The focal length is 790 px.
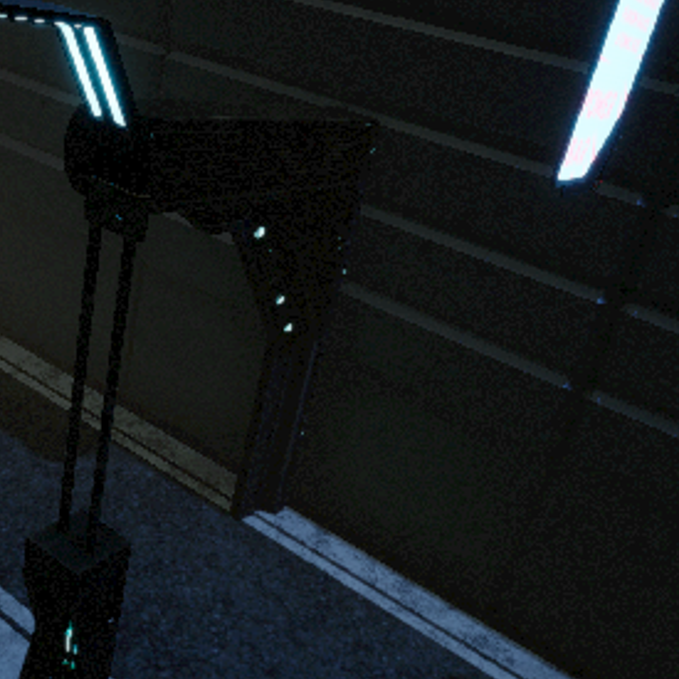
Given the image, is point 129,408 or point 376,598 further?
point 129,408

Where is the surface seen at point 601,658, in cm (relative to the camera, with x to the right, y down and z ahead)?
(281, 345, 855)

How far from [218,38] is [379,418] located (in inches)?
188

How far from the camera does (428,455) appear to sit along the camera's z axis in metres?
9.12

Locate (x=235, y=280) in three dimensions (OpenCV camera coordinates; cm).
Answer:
(-130, -72, 976)

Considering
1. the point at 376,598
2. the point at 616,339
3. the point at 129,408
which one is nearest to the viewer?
the point at 616,339

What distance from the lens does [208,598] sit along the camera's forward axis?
8301mm

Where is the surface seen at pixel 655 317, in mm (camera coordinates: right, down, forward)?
(2878, -190, 7382)

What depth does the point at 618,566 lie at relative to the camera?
8.24 m

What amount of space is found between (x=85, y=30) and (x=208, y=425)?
25.7 feet

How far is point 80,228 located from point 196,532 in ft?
15.3

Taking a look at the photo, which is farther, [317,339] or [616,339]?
[317,339]

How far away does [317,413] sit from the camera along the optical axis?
386 inches

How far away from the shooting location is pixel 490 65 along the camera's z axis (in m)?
7.62

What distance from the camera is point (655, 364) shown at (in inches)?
292

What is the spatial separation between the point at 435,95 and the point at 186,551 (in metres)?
5.63

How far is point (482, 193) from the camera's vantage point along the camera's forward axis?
7918mm

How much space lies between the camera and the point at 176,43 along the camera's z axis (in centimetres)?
955

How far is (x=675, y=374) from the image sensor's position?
24.1 ft

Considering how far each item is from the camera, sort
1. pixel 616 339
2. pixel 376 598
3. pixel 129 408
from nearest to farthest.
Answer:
1. pixel 616 339
2. pixel 376 598
3. pixel 129 408

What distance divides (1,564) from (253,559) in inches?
108

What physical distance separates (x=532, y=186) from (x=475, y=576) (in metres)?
4.47
